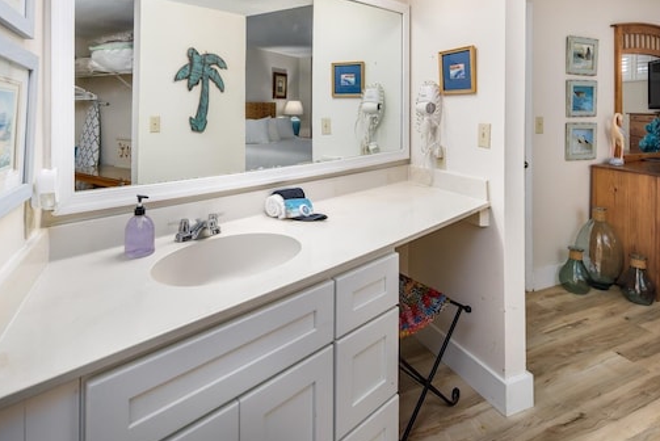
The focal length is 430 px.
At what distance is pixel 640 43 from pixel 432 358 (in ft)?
9.07

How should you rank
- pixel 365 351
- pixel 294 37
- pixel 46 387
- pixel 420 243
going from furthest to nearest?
pixel 420 243
pixel 294 37
pixel 365 351
pixel 46 387

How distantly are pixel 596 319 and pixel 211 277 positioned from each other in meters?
2.40

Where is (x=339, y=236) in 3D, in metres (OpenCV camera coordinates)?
(0.03, 0.05, 1.36)

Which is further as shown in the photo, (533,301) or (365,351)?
(533,301)

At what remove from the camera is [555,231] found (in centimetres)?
308

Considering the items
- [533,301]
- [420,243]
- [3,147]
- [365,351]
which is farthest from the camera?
[533,301]

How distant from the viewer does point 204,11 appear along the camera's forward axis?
141 cm

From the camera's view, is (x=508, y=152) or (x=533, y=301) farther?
(x=533, y=301)

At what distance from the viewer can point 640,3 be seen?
3.18m

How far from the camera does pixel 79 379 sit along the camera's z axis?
661 millimetres

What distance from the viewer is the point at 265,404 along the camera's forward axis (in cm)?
95

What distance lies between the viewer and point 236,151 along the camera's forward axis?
1.56 meters

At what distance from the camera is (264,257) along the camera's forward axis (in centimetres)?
147

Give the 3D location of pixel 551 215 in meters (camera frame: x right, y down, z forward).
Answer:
(1.51, -0.04, 3.03)

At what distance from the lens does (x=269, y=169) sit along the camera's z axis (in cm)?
168

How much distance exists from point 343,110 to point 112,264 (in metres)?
1.27

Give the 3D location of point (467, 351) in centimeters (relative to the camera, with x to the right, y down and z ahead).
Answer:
(64, 61, 207)

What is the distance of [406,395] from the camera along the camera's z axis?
6.40 ft

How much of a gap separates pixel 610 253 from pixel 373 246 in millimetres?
2536

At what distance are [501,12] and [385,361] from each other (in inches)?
54.5

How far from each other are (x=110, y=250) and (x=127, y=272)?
22 cm

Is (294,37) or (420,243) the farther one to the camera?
(420,243)
